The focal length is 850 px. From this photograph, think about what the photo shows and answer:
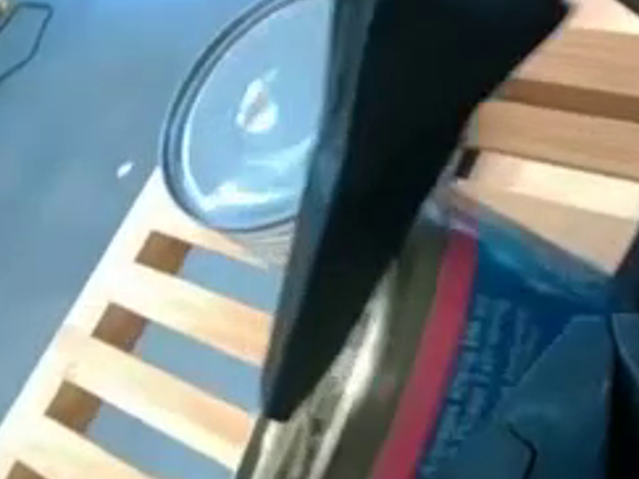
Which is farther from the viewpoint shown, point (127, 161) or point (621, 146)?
point (127, 161)

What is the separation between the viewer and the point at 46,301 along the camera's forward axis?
1982 millimetres

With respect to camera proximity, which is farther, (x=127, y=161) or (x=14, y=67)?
(x=14, y=67)

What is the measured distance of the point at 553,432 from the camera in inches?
2.73

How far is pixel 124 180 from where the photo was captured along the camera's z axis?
2.030 meters

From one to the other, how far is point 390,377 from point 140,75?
2.139 meters

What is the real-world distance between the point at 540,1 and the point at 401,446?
0.069m

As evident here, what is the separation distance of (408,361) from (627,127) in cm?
11.8

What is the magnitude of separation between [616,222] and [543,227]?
2.0 centimetres

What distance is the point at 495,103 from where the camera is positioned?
24.1 centimetres

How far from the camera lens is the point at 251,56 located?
0.253m

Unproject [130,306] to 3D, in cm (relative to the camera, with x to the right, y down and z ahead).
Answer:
(-5.7, 2.1, 29.1)

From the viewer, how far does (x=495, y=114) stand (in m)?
0.239

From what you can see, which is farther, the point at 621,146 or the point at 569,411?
the point at 621,146

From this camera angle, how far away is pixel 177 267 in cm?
30.0

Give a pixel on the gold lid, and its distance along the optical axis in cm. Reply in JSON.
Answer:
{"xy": [324, 448], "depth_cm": 13.4}

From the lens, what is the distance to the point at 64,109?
2292mm

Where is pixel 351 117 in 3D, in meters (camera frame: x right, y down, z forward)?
(0.004, -0.015, 0.103)
